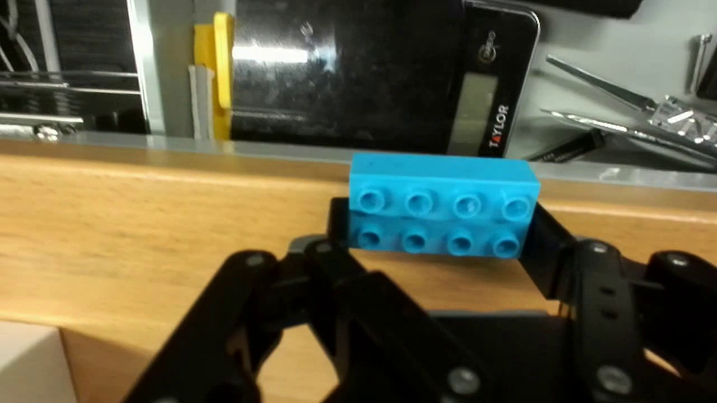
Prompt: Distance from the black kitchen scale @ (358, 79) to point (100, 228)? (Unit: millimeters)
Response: 185mm

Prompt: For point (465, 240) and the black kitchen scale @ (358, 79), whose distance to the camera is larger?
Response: the black kitchen scale @ (358, 79)

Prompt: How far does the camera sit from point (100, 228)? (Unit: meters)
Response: 0.21m

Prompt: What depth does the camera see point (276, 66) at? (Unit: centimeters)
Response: 30cm

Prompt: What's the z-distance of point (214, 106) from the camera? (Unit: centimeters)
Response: 33cm

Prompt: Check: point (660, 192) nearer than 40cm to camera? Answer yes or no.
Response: yes

